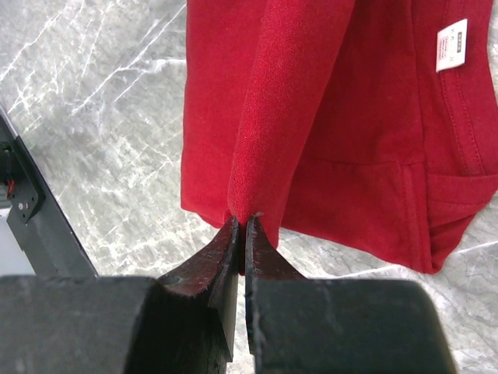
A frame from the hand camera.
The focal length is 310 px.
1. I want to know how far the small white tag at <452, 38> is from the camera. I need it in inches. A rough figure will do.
It's roughly 7 in from the lens.
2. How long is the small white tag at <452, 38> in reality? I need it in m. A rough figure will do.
I'd guess 0.03 m.
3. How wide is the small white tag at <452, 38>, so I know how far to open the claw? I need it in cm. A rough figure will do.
Something like 2 cm.
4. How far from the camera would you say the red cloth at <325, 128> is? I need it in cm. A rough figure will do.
The camera is 23 cm from the red cloth at <325, 128>.
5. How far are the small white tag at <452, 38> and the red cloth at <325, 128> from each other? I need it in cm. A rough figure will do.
It comes to 10 cm.
